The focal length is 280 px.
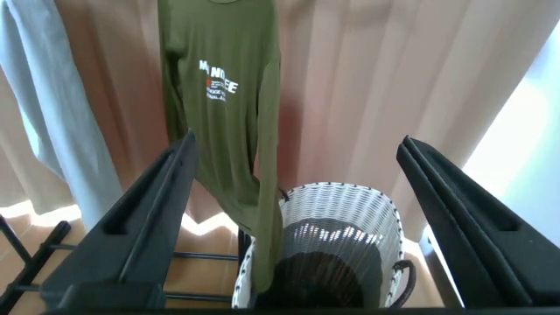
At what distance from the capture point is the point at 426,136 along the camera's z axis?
930mm

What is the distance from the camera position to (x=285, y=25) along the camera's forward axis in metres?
0.707

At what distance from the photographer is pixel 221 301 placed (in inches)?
36.17
